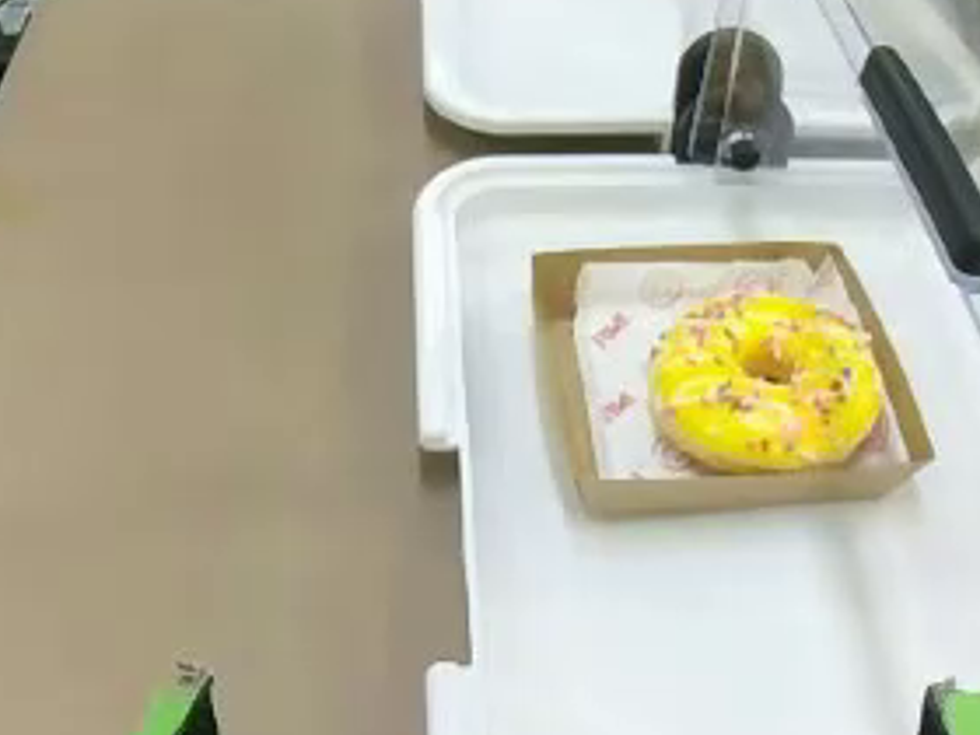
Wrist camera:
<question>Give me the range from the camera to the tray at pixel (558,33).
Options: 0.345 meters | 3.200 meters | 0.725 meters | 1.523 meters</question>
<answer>0.725 meters</answer>
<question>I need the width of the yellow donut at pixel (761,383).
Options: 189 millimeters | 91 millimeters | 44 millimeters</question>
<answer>91 millimeters</answer>
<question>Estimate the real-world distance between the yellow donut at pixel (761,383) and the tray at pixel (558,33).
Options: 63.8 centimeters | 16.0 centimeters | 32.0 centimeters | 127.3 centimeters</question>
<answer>32.0 centimeters</answer>
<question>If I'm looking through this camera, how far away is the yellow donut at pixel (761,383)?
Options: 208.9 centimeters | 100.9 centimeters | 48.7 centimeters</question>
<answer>48.7 centimeters</answer>
